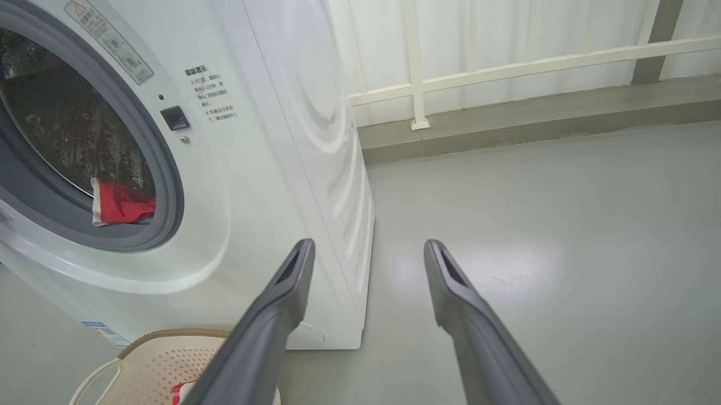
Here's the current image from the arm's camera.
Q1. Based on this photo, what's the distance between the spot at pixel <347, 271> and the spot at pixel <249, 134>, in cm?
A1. 28.7

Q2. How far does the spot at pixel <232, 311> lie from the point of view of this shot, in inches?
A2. 18.5

